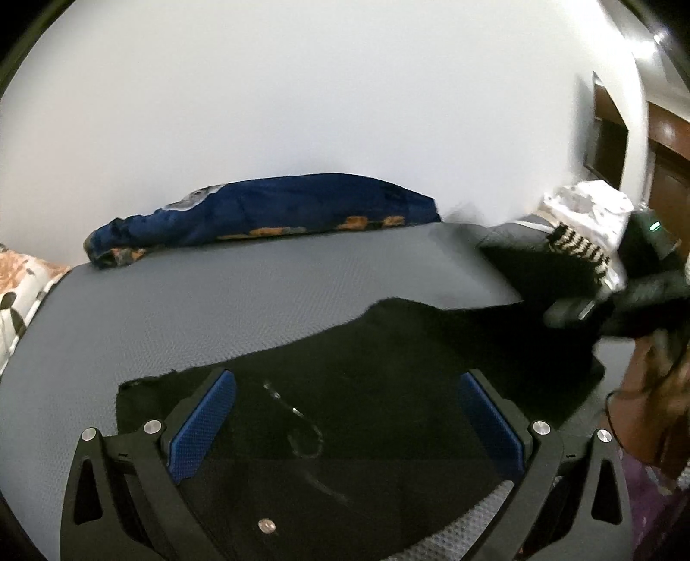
Report the depth value at the surface at 446,475.
(1) 35 mm
(2) 324 mm
(3) 73 mm
(4) 154 mm
4
What's the z-distance of the surface at 205,159 from the camera?
(1) 461 mm
(2) 904 mm
1
From the camera, how far is the surface at 502,136?
(1) 651 mm
(2) 1328 mm
1
Tell which is farther away: the surface at 300,76 or the surface at 245,436.
(1) the surface at 300,76
(2) the surface at 245,436
1
Relative to the camera, is the surface at 376,494 farther off than the surface at 342,193?
(1) Yes
(2) No
2
Now find how far the surface at 446,475 is from the surface at 245,436.
(1) 156 mm
(2) 50 mm
(3) 275 mm
(4) 88 mm
1
